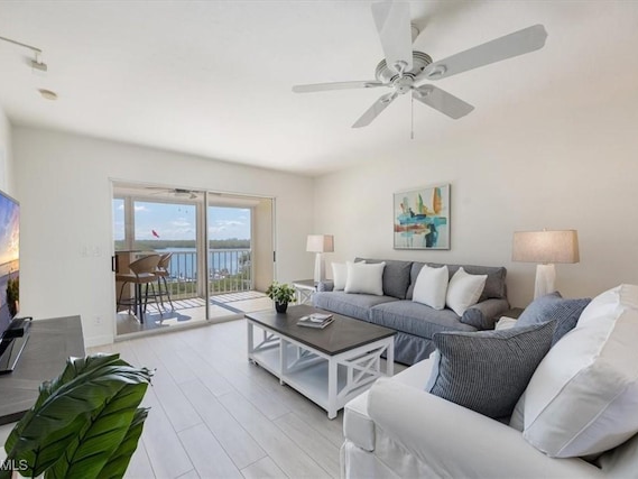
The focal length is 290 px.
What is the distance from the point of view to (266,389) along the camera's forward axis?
7.78 ft

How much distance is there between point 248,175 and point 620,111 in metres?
4.18

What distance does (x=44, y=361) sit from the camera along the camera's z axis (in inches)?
49.1

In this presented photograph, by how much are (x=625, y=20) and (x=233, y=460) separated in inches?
127

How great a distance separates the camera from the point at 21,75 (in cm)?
204

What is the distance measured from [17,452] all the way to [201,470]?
4.45 feet

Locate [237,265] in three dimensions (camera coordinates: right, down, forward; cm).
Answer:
(-177, 56, 628)

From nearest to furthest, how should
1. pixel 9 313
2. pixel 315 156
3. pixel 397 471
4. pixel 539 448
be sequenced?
pixel 539 448, pixel 397 471, pixel 9 313, pixel 315 156

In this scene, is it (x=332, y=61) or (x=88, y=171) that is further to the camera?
(x=88, y=171)

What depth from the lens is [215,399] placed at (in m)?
2.22

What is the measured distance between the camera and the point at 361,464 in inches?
47.1

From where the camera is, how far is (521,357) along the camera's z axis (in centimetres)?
104

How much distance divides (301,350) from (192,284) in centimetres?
347

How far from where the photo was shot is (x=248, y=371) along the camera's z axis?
268cm

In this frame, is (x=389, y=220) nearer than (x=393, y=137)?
No

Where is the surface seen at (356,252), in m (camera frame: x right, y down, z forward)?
(0.59, 0.22, 4.76)

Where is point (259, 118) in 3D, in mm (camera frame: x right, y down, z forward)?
(-575, -1162, 2806)

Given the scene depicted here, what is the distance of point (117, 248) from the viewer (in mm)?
4183

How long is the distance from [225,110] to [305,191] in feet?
9.41

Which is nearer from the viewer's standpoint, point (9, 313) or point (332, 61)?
point (9, 313)

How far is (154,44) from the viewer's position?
1.75m

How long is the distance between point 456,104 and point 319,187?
3.62 metres

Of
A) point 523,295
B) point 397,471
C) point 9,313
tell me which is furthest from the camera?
point 523,295
